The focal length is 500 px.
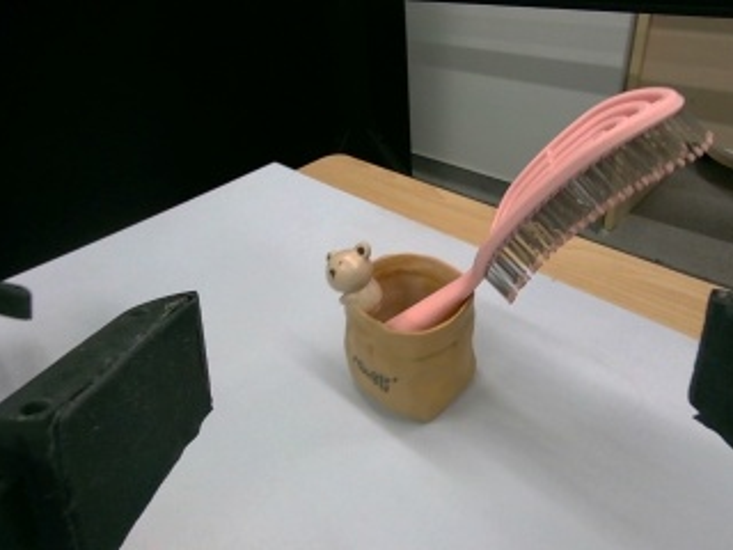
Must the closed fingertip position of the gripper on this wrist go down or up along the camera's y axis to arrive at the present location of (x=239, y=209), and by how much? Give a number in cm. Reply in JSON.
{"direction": "up", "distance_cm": 7.9}

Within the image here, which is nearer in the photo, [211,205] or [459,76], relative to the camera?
[211,205]

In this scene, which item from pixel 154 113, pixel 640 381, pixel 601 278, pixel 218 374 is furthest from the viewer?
pixel 154 113

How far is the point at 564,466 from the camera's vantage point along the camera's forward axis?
0.27 m

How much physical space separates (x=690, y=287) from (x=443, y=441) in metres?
0.26

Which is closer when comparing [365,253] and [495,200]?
[365,253]

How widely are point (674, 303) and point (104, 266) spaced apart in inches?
20.34

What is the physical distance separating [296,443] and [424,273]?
0.429 ft

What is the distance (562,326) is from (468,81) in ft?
4.40

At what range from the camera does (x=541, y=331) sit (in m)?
0.35

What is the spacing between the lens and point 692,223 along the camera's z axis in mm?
1485

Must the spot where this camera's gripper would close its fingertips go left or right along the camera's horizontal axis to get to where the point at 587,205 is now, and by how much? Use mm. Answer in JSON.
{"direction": "right", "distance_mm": 73}

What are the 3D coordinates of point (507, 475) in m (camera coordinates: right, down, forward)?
(0.078, 0.111, 0.271)

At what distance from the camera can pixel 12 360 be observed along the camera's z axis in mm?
404

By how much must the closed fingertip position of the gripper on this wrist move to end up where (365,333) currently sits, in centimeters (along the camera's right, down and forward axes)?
(-1.7, 2.6, 16.8)

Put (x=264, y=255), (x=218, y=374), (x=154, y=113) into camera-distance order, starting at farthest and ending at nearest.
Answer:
(x=154, y=113) > (x=264, y=255) > (x=218, y=374)

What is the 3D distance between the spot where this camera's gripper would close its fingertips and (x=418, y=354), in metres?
0.16

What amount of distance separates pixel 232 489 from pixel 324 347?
0.383 ft

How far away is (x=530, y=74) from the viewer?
1381mm

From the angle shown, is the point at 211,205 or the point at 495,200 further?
the point at 495,200

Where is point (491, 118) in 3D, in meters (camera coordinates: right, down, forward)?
(0.392, -0.491, 1.532)

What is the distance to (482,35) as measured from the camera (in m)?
1.42

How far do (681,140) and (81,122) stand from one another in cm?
134.4

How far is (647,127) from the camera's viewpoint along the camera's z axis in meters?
0.18

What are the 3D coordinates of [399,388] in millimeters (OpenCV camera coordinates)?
(20, 66, 287)

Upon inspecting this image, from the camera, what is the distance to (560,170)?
194 mm

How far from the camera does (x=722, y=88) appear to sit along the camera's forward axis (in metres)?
1.11
